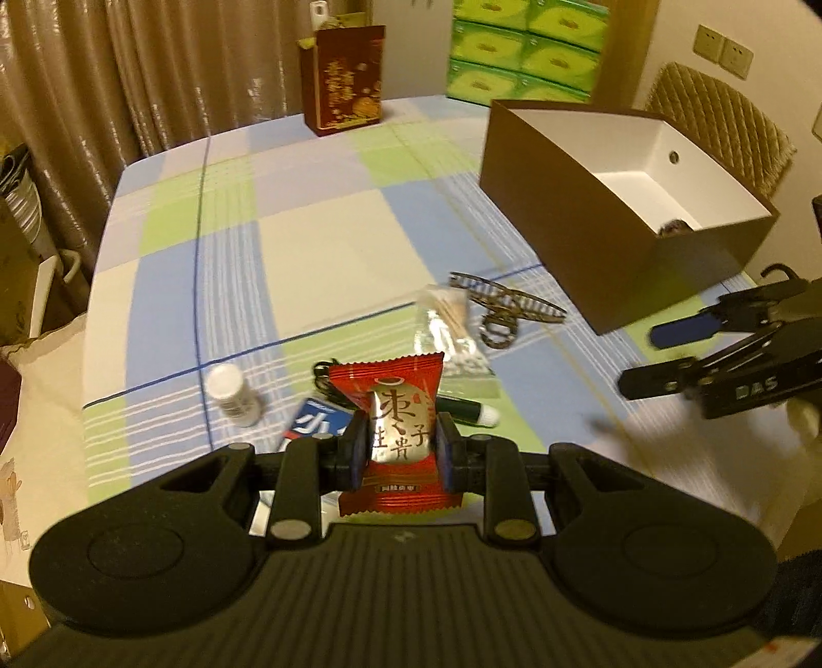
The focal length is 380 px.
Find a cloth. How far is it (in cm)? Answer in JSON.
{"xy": [309, 244], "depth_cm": 36.5}
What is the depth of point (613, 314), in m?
0.289
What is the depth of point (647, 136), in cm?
44.8
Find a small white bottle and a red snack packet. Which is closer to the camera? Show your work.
Small white bottle: at (226, 386), depth ≈ 22.3 cm
Red snack packet: at (395, 390), depth ≈ 15.0 cm
Depths: 15.0 < 22.3
Closer: red snack packet
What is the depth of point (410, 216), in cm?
39.9
